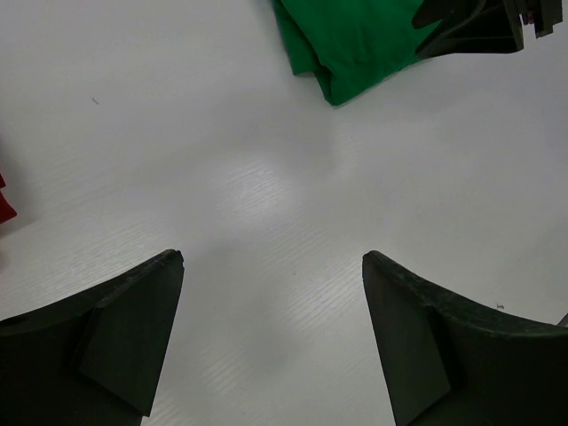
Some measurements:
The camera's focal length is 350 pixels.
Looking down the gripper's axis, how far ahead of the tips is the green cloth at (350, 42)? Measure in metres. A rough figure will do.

0.27 metres

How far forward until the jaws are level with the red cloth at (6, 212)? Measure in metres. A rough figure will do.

0.07 metres

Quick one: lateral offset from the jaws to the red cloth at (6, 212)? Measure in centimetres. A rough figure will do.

left 18 centimetres

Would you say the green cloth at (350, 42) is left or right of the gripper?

right

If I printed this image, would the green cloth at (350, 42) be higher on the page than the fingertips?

yes

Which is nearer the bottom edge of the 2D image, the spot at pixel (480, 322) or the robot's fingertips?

the spot at pixel (480, 322)

